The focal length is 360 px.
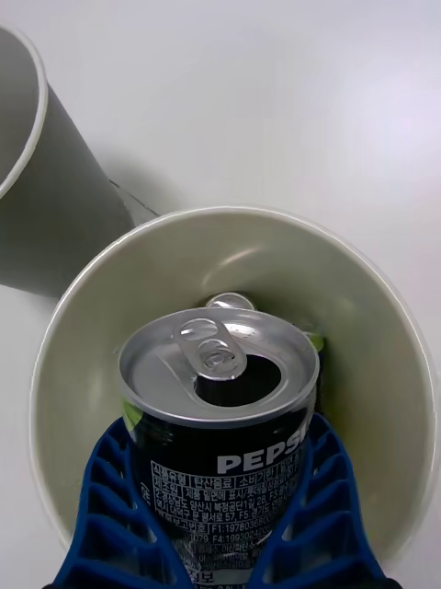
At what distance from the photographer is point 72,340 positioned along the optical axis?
22.3 cm

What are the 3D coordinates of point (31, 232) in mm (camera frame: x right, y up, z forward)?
(-149, 52, 289)

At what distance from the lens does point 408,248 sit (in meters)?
0.418

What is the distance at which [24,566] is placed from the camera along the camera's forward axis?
38.7 cm

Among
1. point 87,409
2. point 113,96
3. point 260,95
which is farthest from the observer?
point 113,96

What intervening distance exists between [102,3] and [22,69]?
41.4 cm

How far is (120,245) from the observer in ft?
0.720

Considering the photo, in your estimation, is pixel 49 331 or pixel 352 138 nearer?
pixel 49 331

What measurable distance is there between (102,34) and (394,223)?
21.23 inches

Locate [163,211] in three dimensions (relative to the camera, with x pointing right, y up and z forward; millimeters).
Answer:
(-70, 112, 474)

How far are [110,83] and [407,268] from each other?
498 millimetres

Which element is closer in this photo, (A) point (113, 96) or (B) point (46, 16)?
(A) point (113, 96)

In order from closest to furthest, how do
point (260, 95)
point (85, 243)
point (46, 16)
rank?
point (85, 243), point (260, 95), point (46, 16)

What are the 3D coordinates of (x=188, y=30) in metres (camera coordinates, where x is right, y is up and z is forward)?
(-0.043, 0.409, 0.548)

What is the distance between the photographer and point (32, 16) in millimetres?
612

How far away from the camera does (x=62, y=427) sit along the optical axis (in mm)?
212

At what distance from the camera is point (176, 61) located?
1.758ft

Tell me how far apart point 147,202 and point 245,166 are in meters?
0.139

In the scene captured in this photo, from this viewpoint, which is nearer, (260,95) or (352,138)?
(352,138)

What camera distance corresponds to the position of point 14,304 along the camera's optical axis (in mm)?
474

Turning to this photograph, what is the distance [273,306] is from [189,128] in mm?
314

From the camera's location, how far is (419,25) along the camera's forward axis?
1.612ft

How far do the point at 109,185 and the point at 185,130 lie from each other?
0.165 metres
